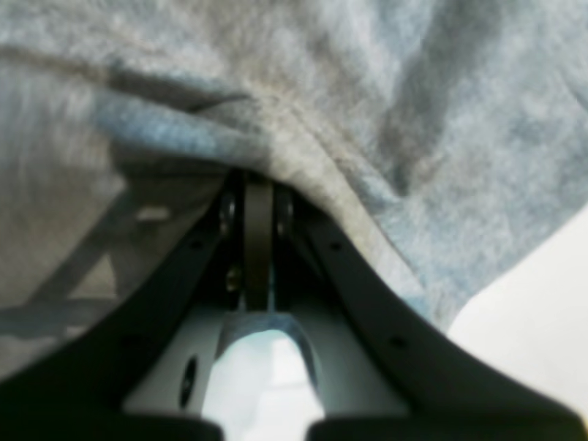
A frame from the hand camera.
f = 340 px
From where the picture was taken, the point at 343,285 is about 70mm away.
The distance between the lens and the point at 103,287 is 109mm.
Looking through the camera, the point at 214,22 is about 94mm away.
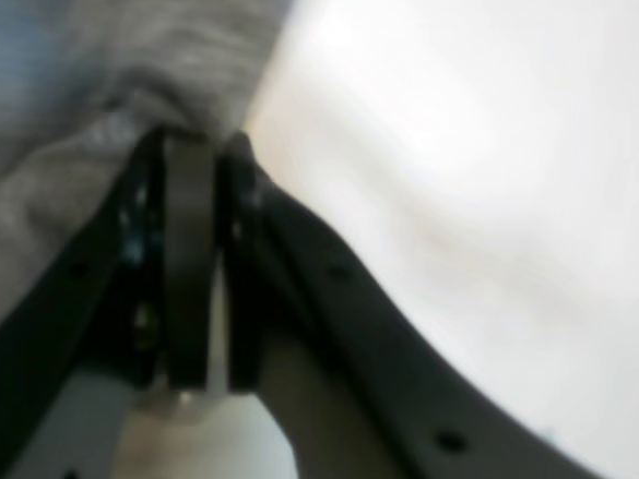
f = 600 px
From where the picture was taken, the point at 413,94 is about 138mm away.
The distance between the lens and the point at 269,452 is 152mm.
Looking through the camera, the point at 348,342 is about 71mm away.
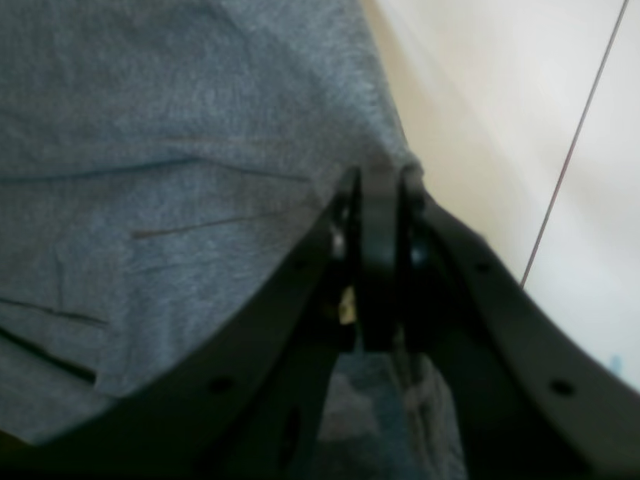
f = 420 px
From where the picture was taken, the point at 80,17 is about 235mm away.
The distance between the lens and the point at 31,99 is 260mm.
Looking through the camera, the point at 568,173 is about 180mm away.
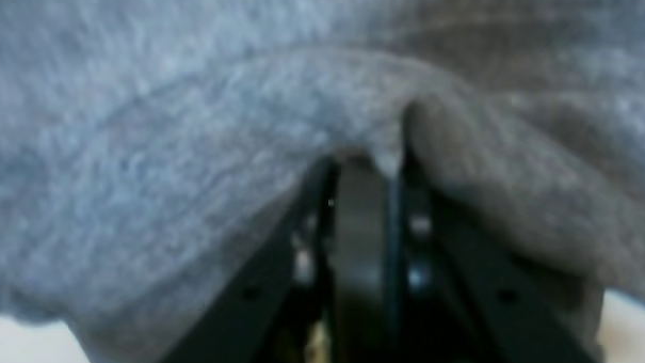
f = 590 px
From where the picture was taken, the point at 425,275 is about 90mm away.
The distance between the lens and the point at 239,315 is 79mm.
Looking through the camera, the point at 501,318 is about 74mm away.
